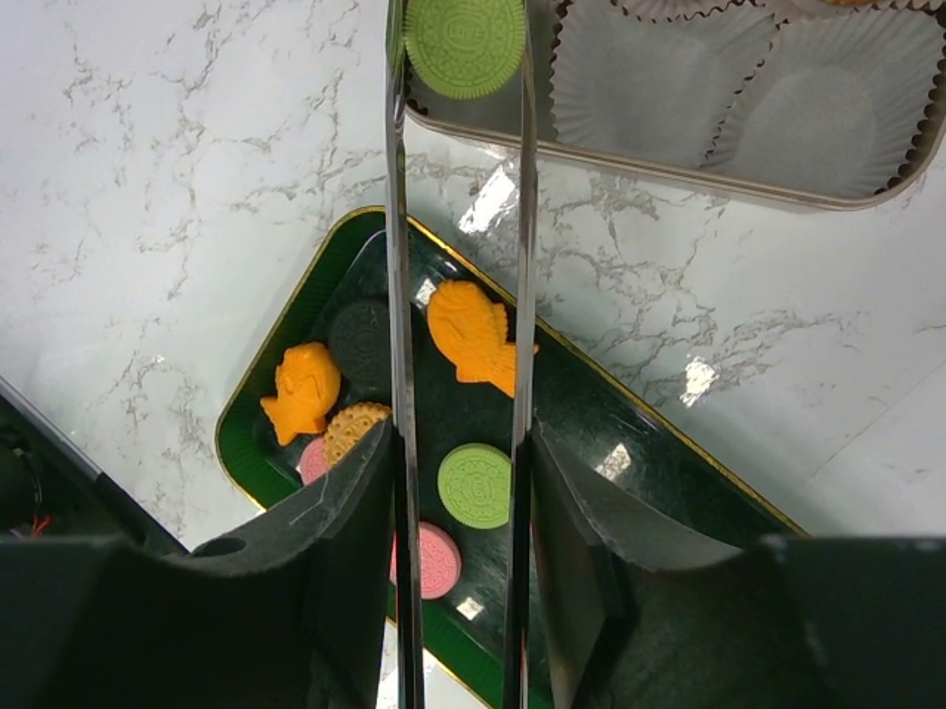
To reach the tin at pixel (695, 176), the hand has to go right.
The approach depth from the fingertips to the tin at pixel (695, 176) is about 92mm.
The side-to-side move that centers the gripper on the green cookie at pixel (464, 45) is 1mm right.
